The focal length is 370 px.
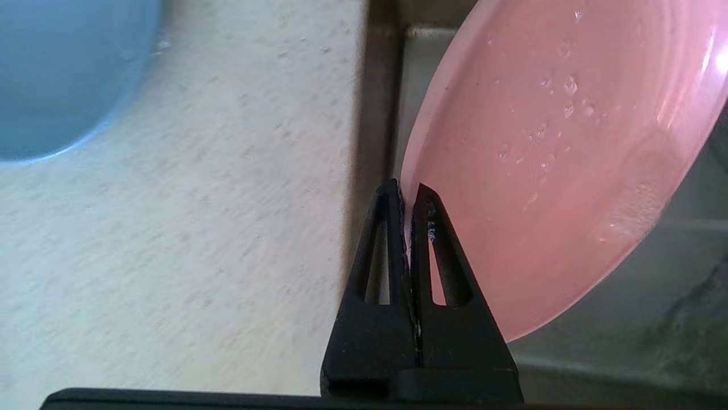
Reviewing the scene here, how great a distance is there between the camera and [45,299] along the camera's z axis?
10.49 inches

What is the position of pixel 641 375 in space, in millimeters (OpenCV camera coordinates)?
(313, 187, 412)

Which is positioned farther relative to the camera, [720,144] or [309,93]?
[720,144]

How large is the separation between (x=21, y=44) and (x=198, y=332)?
0.728 ft

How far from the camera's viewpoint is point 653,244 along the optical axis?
1.357ft

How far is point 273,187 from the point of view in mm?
241

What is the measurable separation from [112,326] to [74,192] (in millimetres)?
99

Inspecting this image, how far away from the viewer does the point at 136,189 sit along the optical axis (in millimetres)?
251

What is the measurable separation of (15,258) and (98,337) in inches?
3.26

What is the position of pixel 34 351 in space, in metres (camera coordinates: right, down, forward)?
(-0.247, 0.105, 0.272)

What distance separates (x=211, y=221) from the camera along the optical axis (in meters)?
0.250

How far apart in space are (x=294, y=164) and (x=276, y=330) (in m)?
0.115

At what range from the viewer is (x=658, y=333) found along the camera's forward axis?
1.396 ft

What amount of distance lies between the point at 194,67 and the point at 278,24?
0.200 ft

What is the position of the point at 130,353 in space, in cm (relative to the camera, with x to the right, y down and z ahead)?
(-17.1, 10.5, 26.6)

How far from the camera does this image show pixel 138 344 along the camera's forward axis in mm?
265

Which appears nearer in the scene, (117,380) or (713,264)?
(117,380)

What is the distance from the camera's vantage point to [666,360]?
0.414m

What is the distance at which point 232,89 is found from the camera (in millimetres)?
233

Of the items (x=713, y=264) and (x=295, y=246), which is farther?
(x=713, y=264)

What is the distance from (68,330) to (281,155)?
8.20 inches
